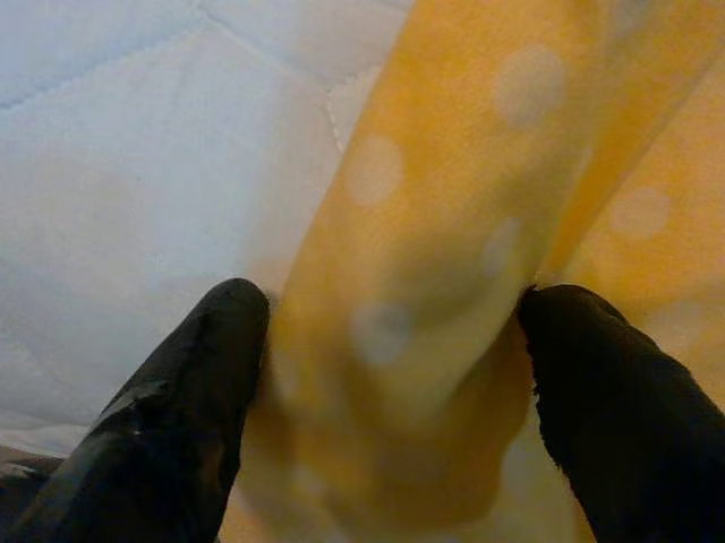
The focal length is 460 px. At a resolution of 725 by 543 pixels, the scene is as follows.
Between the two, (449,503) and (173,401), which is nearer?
(173,401)

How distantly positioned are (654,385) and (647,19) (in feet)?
0.19

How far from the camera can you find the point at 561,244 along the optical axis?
0.09 m

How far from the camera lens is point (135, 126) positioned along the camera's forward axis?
97 mm

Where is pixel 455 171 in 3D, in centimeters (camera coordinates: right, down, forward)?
(1.5, -1.5, 7.2)

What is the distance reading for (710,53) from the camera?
8.0cm

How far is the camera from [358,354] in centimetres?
8.4

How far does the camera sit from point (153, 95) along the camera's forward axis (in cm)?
9.7

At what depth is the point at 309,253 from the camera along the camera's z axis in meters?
0.09

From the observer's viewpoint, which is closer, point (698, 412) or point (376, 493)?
point (698, 412)

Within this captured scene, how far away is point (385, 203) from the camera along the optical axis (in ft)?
0.25

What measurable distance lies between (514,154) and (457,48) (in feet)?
0.06

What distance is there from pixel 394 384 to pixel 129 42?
3.55 inches

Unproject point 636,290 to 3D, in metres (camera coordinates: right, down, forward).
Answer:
(0.058, 0.005, 0.096)

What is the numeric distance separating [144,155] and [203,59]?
0.079 ft

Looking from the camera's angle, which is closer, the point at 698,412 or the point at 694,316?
the point at 698,412

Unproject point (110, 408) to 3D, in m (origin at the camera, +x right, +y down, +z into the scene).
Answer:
(-0.033, 0.019, 0.061)

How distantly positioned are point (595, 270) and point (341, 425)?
0.06m

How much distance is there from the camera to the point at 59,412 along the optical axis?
12.4 cm

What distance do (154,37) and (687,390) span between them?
0.12 m

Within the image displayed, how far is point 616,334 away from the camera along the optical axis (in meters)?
0.08
